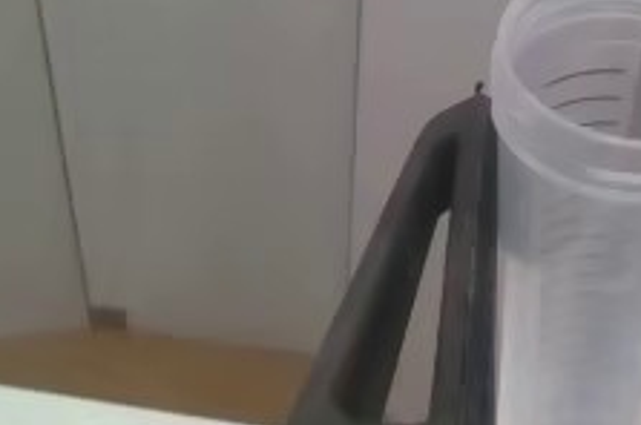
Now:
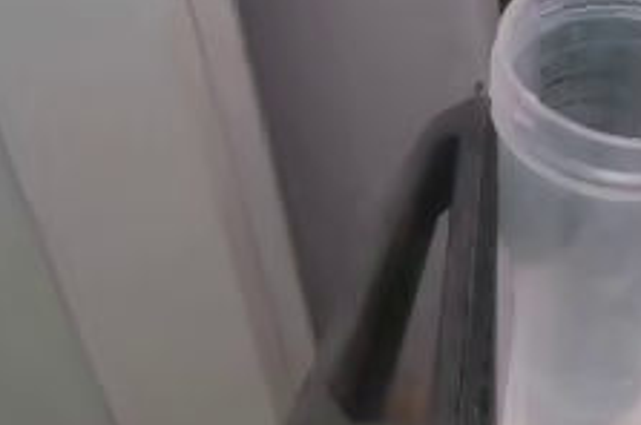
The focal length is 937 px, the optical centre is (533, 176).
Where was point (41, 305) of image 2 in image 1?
[333, 150]
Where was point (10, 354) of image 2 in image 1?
[289, 183]
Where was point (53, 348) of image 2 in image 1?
[326, 192]
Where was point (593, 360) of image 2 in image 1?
moved
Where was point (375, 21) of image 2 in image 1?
out of view
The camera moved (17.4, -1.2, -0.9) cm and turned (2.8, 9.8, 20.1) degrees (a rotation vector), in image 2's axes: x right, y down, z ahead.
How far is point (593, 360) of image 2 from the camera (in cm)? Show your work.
Same point in image 1: it moved, so can't triangulate
Depth ~ 13.6 cm
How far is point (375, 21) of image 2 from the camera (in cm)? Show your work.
Same point in image 1: out of view, so can't triangulate
Depth ~ 101.5 cm
